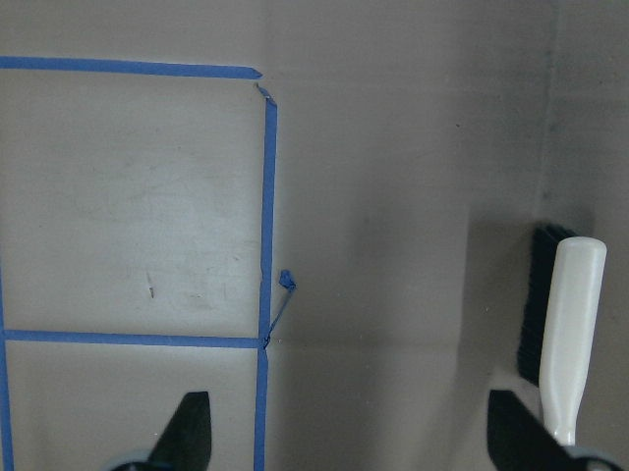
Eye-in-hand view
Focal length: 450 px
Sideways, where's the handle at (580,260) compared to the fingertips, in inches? 7.6 right
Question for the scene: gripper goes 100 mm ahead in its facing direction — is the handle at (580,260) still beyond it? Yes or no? yes
